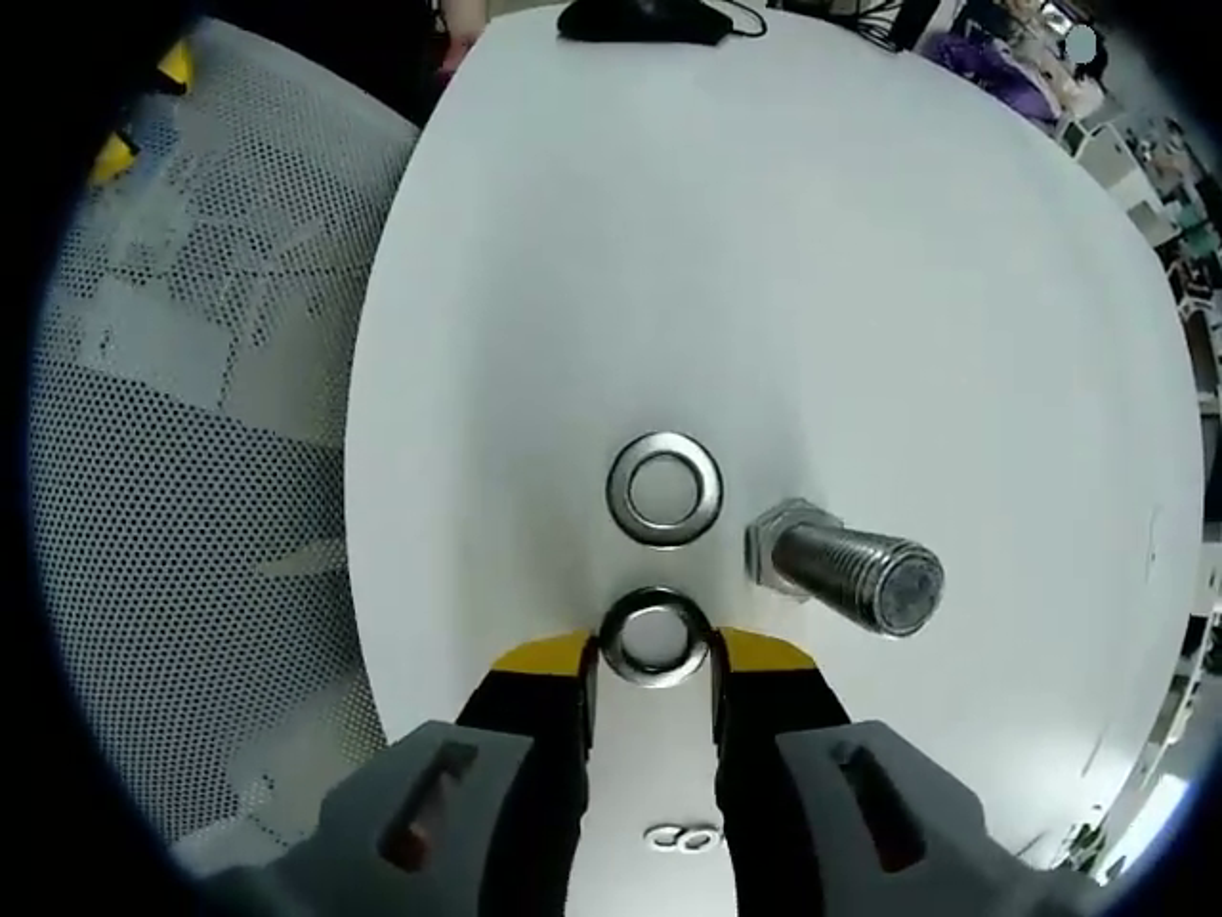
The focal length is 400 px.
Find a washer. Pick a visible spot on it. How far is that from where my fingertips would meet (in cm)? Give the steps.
Where the fingertips would meet: pixel (667, 622), depth ≈ 12.8 cm
Washer: pixel (659, 533), depth ≈ 12.7 cm
Ahead = object depth - fingertip depth = 12.7 - 12.8 = -0.1 cm
Right of the fingertips ≈ -0.3 cm
Down from the fingertips ≈ -3.1 cm
Straight-line distance = sqrt(ahead^2 + right^2 + down^2) = sqrt((-0.1)^2 + (-0.3)^2 + (-3.1)^2) = 3.1 cm
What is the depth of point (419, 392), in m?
0.14
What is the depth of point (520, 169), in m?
0.14
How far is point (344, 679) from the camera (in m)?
0.14
